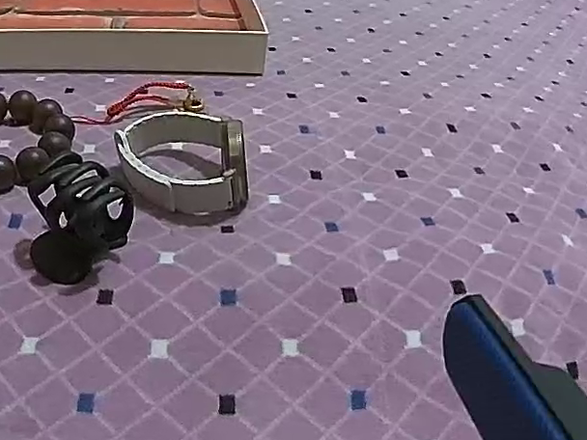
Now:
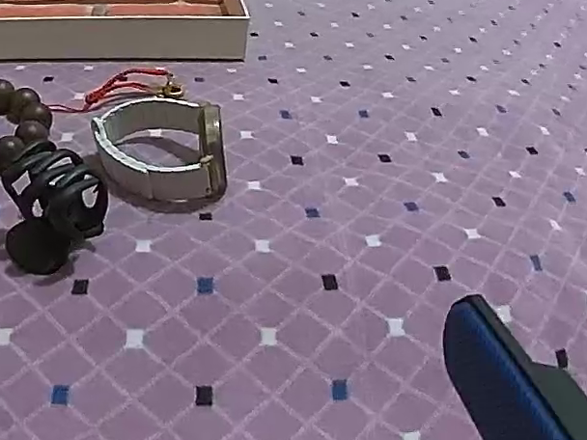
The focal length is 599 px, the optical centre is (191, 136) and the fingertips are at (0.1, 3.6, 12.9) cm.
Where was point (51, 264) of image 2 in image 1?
[76, 274]
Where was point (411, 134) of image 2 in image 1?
[428, 150]
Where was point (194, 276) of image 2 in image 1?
[217, 288]
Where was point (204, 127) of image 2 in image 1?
[226, 142]
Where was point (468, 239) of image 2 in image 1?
[484, 254]
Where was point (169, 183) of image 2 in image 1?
[192, 196]
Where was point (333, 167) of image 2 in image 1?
[351, 182]
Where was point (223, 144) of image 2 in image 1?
[245, 159]
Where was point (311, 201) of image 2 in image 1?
[330, 215]
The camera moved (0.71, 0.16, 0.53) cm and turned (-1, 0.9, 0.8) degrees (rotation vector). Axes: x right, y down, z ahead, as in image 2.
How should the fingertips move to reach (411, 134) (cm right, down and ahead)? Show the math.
In image 1: (428, 150)
Lens distortion: too large to triangulate
Depth ~ 35.6 cm
Right of the camera ~ 13.8 cm
Down from the camera ~ -0.1 cm
From the fingertips = (right, down, depth) - fingertips = (13.8, -0.1, 35.6) - (0.1, 3.6, 12.9) = (13.7, -3.7, 22.7) cm
If I closed now, would that point be between the fingertips? no
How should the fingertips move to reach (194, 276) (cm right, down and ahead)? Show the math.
In image 1: (217, 288)
Lens distortion: small
Corrected for the turn = (217, 288) rotated by (1, -0.9, -0.8) degrees = (210, 277)
Disparity in x = 210 - 194 = 16 px
Pixels from centre = 210 - 191 = 19 px
Depth = (focal length * move right - pixels from centre * move ahead) / disparity = (599 * 0.71 - 19 * 0.53) / 16 = (425.29 - 10.07) / 16 = 415.22 / 16 = 26.0 cm
Right of the camera ~ 0.1 cm
Down from the camera ~ 6.2 cm
From the fingertips = (right, down, depth) - fingertips = (0.1, 6.2, 26.0) - (0.1, 3.6, 12.9) = (0.0, 2.6, 13.1) cm
If I closed now, would that point be between the fingertips? no
